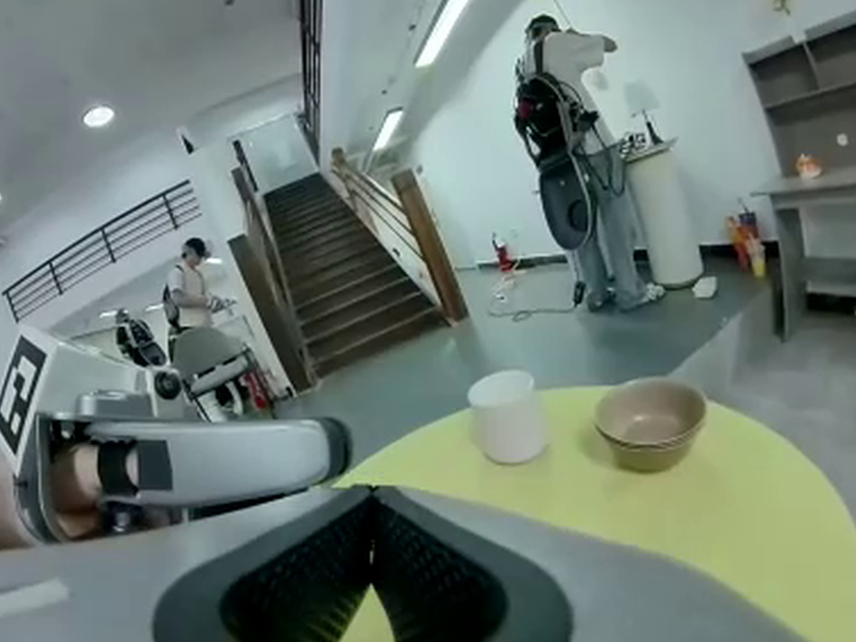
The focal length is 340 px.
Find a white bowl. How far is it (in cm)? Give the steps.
Location: (507, 416)
Opposite edges: (472, 426), (540, 409)
Apparent span = √((540 - 472)² + (426 - 409)²) = 70 px
Actual span ≈ 8.2 cm
Depth = focal length · actual span / apparent span = 340 · 8.2 / 70 = 39.8 cm
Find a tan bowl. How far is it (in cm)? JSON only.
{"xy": [650, 420], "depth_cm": 32.2}
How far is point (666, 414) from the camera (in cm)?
31.2
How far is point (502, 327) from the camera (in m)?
2.11
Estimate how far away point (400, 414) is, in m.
1.62
